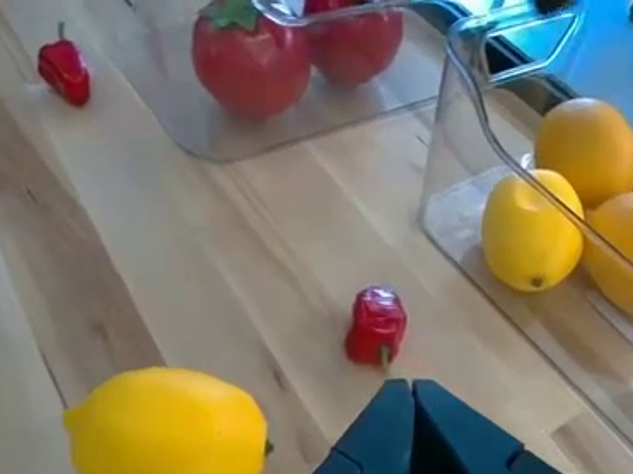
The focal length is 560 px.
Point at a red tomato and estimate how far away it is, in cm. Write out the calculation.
Location: (251, 58)
Opposite edges: (195, 31), (302, 92)
Size in pixels = sqrt((302 - 195)**2 + (92 - 31)**2) = 123 px
Physical size ~ 6.6 cm
Distance = focal length * physical size / size in pixels = 560 * 6.6 / 123 = 30.0 cm
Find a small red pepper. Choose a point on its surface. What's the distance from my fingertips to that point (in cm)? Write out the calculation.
Where the fingertips would meet: at (419, 403), depth ~ 10.9 cm
Small red pepper: at (374, 340), depth ~ 25.3 cm
Forward = object depth - fingertip depth = 25.3 - 10.9 = 14.4 cm
Right of the fingertips ~ -0.7 cm
Down from the fingertips ~ -0.4 cm
Total distance = sqrt(forward**2 + right**2 + down**2) = sqrt(14.4**2 + (-0.7)**2 + (-0.4)**2) = 14.4 cm
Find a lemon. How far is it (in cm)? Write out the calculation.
Location: (164, 427)
Opposite edges: (70, 440), (265, 440)
Size in pixels = 265 - 70 = 195 px
Physical size ~ 6.6 cm
Distance = focal length * physical size / size in pixels = 560 * 6.6 / 195 = 19.0 cm
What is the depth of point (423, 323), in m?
0.285
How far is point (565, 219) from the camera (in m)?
0.279
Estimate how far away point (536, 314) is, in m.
0.300
